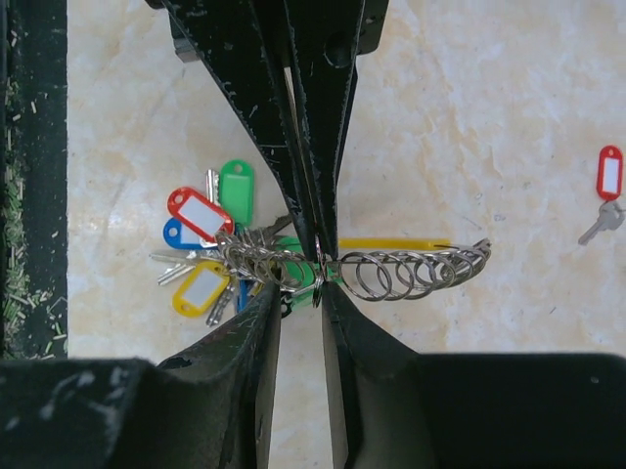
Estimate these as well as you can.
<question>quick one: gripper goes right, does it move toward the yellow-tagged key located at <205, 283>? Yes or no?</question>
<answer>no</answer>
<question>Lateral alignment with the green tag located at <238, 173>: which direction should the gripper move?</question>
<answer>left</answer>
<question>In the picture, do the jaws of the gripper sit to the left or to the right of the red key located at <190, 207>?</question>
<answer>right</answer>
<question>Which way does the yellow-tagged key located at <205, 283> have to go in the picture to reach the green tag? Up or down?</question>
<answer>up</answer>
